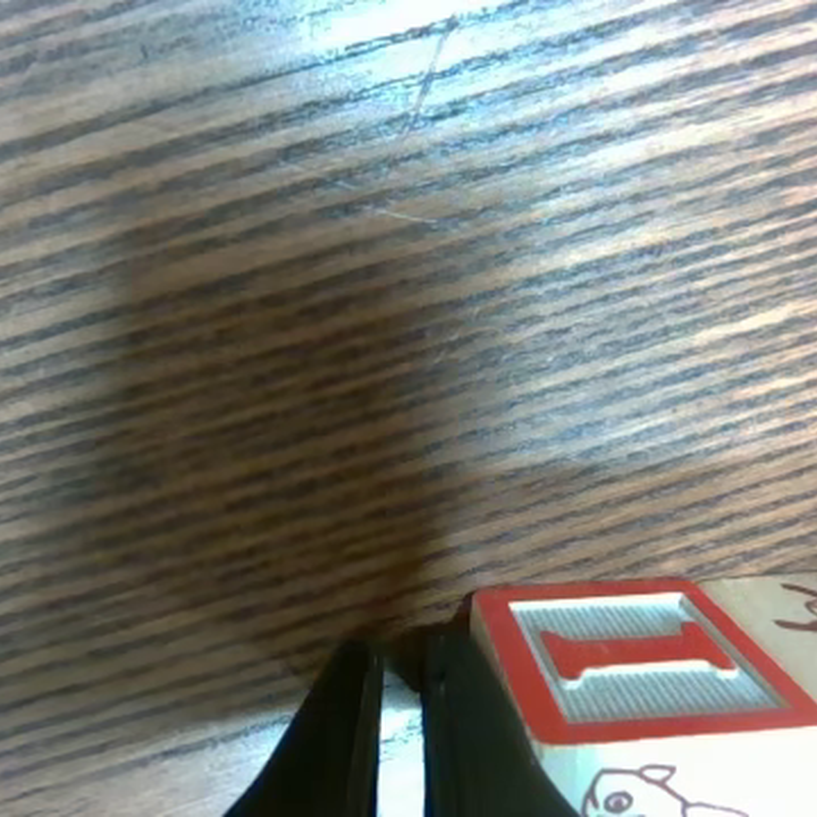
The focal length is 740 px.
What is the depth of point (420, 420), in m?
0.088
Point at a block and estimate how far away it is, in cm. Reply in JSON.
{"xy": [654, 700], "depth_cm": 7.4}
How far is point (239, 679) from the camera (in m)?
0.095
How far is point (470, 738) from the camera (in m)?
0.066
